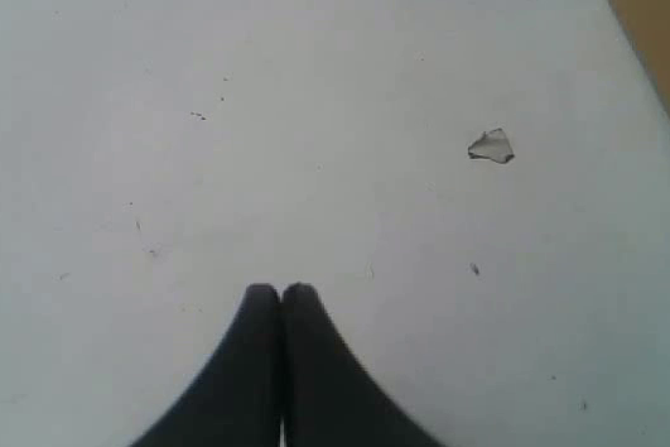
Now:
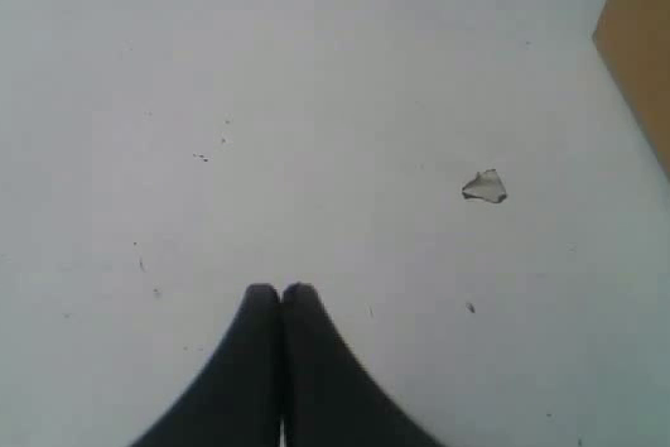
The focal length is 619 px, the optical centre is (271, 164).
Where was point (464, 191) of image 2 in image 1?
[471, 151]
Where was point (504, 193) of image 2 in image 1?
[510, 153]
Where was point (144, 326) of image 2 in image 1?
[141, 289]
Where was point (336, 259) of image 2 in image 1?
[337, 221]
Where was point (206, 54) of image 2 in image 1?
[203, 11]
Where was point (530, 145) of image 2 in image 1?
[538, 104]
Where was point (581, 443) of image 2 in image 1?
[586, 406]
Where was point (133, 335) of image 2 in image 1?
[130, 298]
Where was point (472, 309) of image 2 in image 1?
[476, 270]
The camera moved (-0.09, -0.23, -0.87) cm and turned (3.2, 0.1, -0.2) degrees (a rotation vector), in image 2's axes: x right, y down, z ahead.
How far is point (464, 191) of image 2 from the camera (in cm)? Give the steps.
In image 1: (471, 151)
Lens distortion: small
Corrected for the turn = (471, 151) rotated by (-3.2, -0.1, 0.2) degrees = (470, 186)
Disparity in x = 470 - 464 = 6 px, too small to triangulate
Estimated depth ≈ 30.5 cm
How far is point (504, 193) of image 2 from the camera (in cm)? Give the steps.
In image 1: (510, 153)
Lens distortion: small
Corrected for the turn = (510, 153) rotated by (-3.2, -0.1, 0.2) degrees = (509, 188)
Disparity in x = 509 - 504 = 5 px, too small to triangulate
Estimated depth ≈ 30.3 cm
